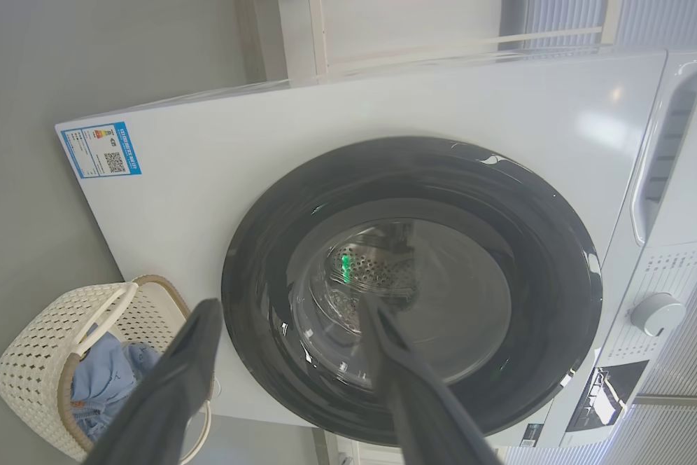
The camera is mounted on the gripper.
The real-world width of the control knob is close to five centimetres.
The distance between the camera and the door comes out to forty-eight centimetres.
